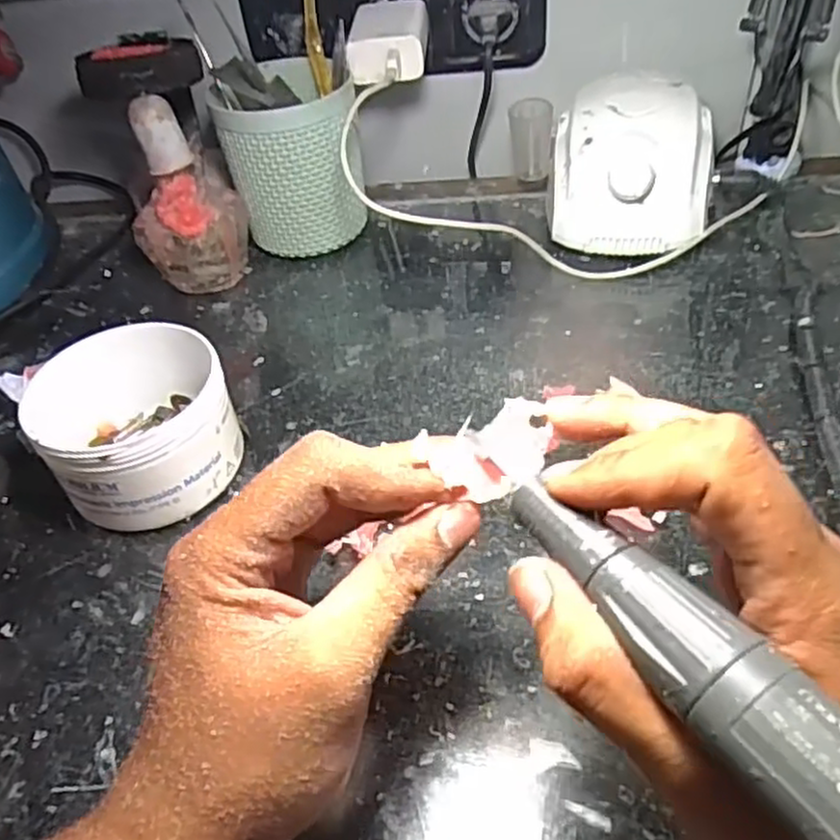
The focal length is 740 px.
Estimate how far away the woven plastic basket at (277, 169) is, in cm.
52.2
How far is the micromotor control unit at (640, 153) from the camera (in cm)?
50.1
